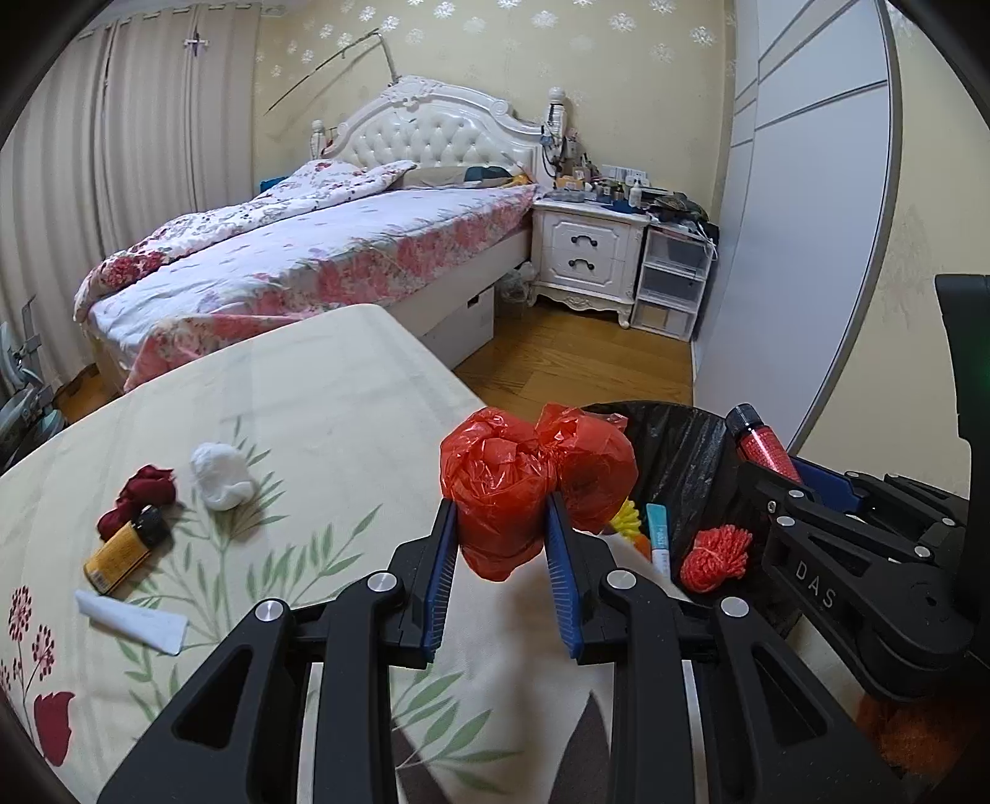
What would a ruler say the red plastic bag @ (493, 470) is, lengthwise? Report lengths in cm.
close to 5.1 centimetres

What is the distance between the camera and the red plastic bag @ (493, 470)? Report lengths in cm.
The red plastic bag @ (493, 470) sits about 10.8 centimetres away.

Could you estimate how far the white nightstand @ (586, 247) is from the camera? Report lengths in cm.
159.3 centimetres.

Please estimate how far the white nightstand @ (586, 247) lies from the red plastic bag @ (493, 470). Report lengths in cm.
Just about 172.6 centimetres.

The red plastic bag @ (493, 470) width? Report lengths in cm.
Approximately 2.9 centimetres.

